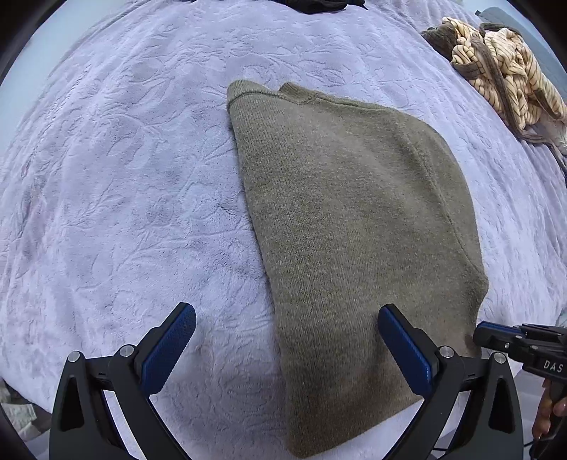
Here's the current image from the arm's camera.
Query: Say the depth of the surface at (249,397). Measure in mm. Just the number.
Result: 127
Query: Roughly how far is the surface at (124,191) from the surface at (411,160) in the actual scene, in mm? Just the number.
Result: 245
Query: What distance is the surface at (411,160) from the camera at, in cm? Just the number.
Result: 15.0
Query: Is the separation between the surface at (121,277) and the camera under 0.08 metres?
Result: no
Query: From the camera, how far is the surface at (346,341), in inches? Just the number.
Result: 4.0
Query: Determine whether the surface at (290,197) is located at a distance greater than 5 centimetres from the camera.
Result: yes
